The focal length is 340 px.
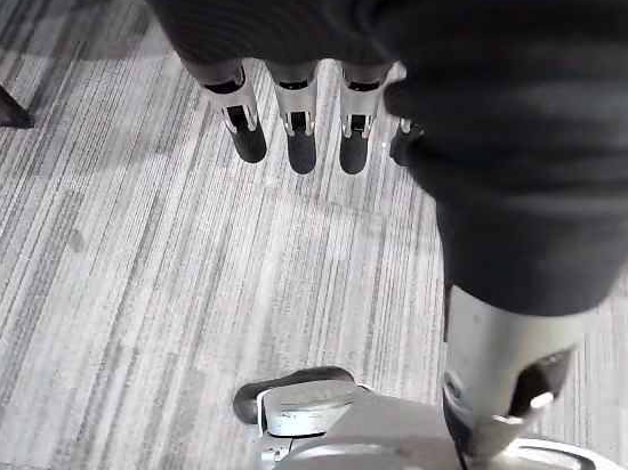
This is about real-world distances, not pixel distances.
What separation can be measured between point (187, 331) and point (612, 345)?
0.798m

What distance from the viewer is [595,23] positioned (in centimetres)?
4.1

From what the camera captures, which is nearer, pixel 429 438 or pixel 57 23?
pixel 429 438

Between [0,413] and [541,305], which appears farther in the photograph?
[0,413]

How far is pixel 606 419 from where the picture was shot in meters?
0.600

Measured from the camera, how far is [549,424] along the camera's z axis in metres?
0.581

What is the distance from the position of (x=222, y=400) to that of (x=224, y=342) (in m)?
0.086

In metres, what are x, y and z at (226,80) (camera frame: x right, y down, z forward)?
(-0.029, -0.052, 0.122)

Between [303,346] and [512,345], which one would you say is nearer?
[512,345]

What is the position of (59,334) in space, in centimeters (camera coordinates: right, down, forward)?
(-36.7, 14.6, 52.1)

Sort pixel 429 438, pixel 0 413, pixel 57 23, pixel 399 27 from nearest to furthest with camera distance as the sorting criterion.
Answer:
pixel 399 27
pixel 429 438
pixel 0 413
pixel 57 23

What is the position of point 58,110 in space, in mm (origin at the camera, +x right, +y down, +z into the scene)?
(-414, -202, 603)

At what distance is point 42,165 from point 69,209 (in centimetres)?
8.4

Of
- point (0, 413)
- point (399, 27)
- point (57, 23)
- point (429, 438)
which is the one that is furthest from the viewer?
point (57, 23)

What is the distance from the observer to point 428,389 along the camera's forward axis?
0.563 metres

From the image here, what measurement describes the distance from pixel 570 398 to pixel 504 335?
29.33 inches

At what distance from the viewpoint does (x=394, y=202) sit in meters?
0.647

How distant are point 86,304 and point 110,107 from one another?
32.4 centimetres

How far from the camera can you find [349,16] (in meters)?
0.064

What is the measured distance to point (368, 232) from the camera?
623 millimetres

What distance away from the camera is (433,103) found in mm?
57

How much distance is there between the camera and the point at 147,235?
568mm

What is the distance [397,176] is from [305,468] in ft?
1.967
